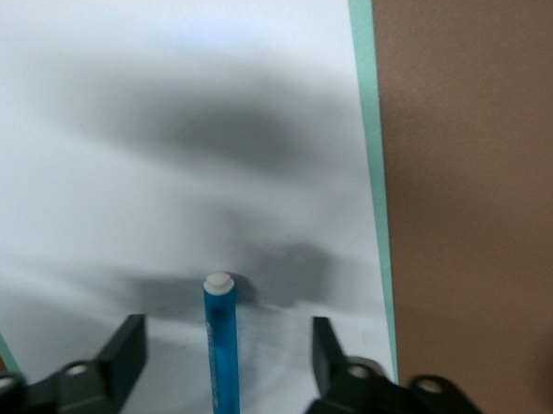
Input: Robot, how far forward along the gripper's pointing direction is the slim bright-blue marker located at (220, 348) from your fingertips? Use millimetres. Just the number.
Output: 21
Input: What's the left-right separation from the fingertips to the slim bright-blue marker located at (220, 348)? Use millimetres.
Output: left: 7
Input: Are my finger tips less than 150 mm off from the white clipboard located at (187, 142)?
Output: yes
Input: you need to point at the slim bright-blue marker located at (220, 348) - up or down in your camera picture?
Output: down
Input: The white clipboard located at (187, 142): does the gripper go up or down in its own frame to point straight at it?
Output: up
